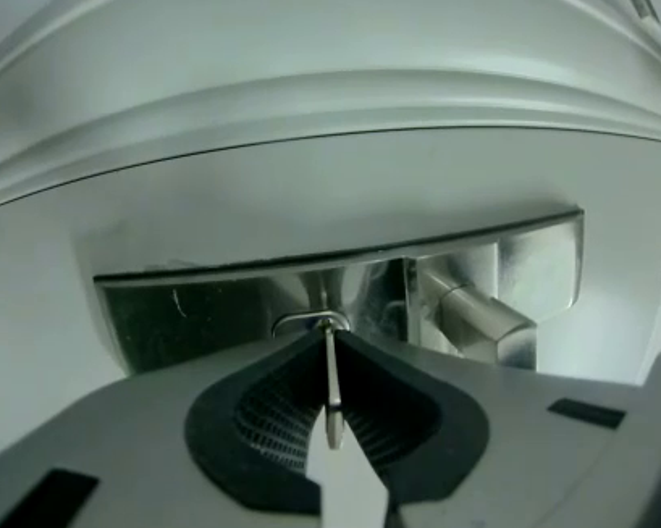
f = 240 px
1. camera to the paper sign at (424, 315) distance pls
Not in view
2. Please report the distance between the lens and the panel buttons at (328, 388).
Not found
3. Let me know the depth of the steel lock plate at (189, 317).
Approx. 11.5cm
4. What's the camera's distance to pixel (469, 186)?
Approx. 11.8cm
